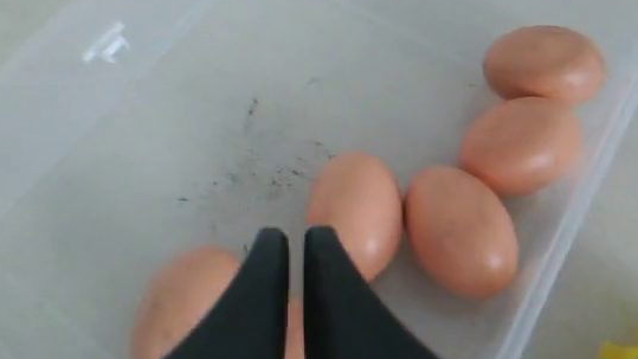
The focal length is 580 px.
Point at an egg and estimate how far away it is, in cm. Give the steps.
Pixel: (358, 206)
Endpoints: (323, 170), (398, 245)
Span in the image = √((398 − 323)² + (245 − 170)²) = 106 px
True span ≈ 4.5 cm
Distance = focal length × true span / span in the image = 580 × 4.5 / 106 = 24.6 cm
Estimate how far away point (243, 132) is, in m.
0.313
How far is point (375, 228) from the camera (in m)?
0.241
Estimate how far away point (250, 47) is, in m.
0.343
